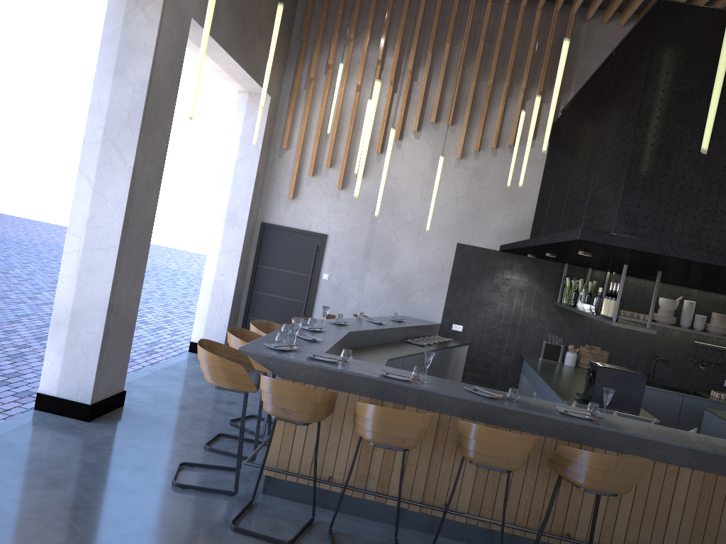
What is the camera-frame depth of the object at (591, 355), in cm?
888.1
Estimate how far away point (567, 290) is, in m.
8.665
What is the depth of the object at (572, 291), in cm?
867.0
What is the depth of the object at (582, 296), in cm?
802.1
